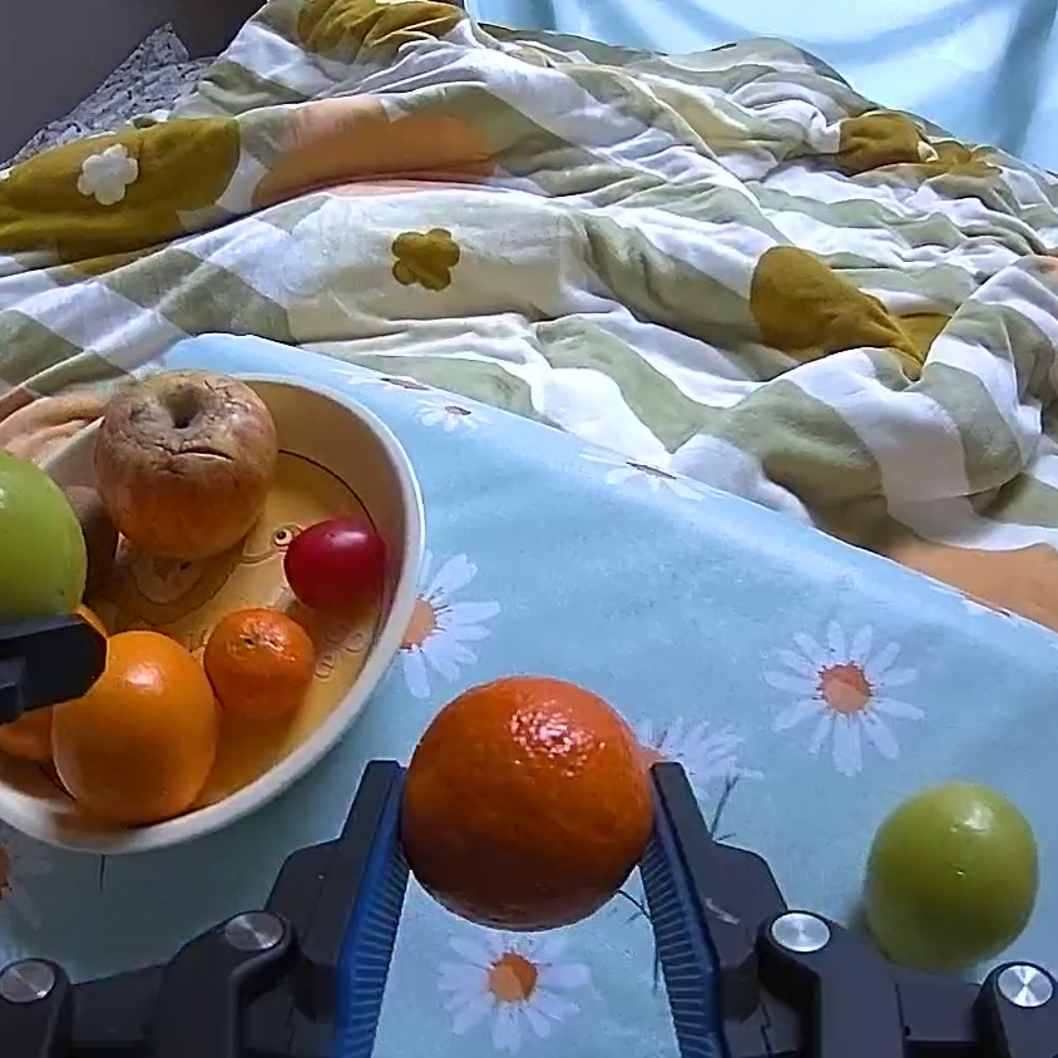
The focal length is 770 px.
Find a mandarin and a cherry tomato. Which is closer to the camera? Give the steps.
Mandarin: at (527, 809), depth ~ 9.5 cm
Cherry tomato: at (339, 559), depth ~ 25.1 cm
Depths: 9.5 < 25.1
Closer: mandarin
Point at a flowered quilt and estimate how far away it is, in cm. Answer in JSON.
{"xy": [715, 266], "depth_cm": 60.3}
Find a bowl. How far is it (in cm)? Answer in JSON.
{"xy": [345, 464], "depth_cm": 29.0}
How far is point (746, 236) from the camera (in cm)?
60.6
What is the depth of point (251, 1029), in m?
0.066
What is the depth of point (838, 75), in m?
0.917
